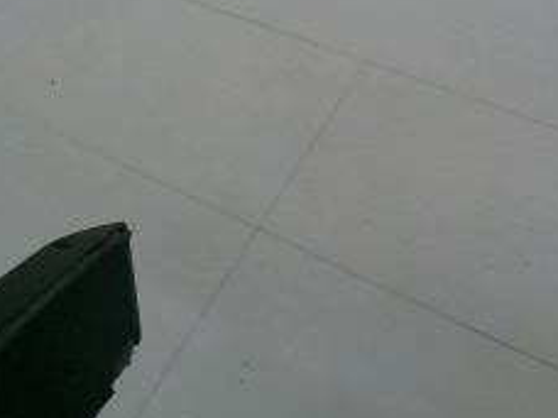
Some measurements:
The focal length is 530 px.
Of the two, the surface at (493, 382) and the surface at (385, 128), the farther is the surface at (385, 128).
The camera sees the surface at (527, 25) at a depth of 23.1cm.
The surface at (238, 321) is at a depth of 19.1cm.
The straight-line distance between the surface at (493, 382) and the surface at (15, 314) is 14.7cm.
